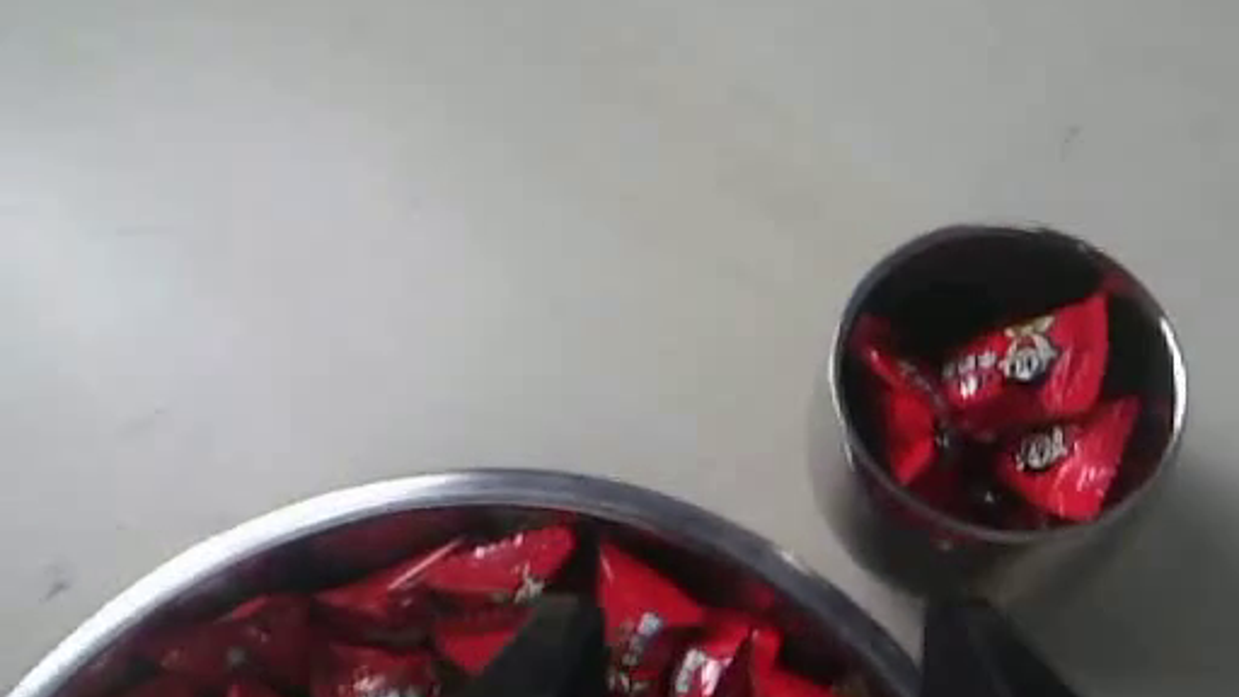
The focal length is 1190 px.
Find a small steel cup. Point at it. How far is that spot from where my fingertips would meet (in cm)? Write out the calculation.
Where the fingertips would meet: pixel (765, 680), depth ≈ 12.0 cm
Small steel cup: pixel (959, 281), depth ≈ 24.7 cm
Ahead = object depth - fingertip depth = 24.7 - 12.0 = 12.7 cm
Right of the fingertips ≈ 4.0 cm
Down from the fingertips ≈ -4.9 cm
Distance = √(ahead² + right² + down²) = √(12.7² + 4.0² + (-4.9)²) = 14.2 cm
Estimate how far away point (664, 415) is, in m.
0.302
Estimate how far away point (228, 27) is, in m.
0.354
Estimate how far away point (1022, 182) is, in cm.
32.4
